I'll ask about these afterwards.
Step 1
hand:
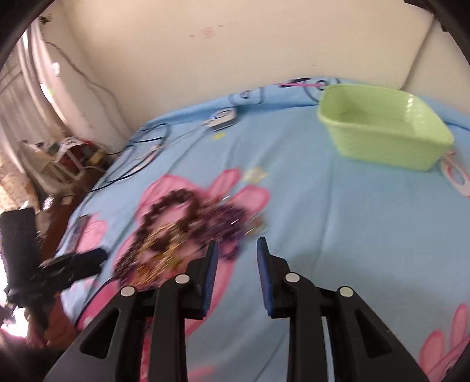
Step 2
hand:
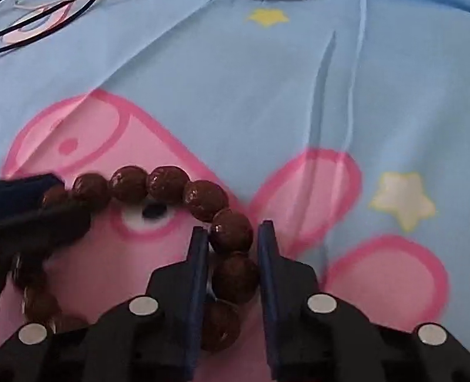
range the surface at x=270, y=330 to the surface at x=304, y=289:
15 millimetres.
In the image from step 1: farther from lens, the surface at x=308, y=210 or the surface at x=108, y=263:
The surface at x=108, y=263.
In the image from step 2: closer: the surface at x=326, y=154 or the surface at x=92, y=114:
The surface at x=326, y=154.
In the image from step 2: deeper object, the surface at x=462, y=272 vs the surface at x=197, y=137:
The surface at x=197, y=137.
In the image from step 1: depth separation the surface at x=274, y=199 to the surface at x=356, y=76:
38 millimetres.
